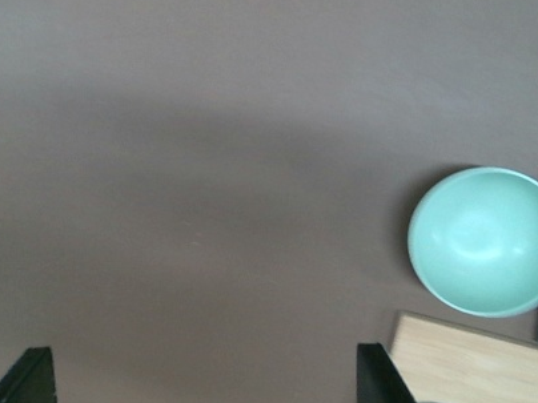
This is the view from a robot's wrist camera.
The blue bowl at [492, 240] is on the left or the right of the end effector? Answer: Easy: right.
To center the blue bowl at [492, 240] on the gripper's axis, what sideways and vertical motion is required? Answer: Move 9.9 inches to the right and 1.9 inches down.
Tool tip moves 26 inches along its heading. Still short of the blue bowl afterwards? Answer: No.
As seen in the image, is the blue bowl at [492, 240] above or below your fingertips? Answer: In the image, the blue bowl at [492, 240] is above the fingertips.
